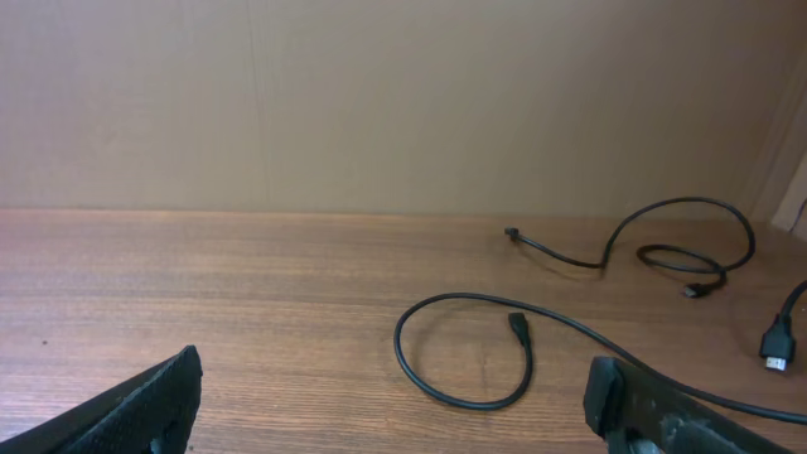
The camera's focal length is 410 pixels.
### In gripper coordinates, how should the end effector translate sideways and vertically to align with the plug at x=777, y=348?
right by 32.9 centimetres; down by 17.4 centimetres

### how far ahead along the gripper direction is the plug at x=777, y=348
20.9 centimetres

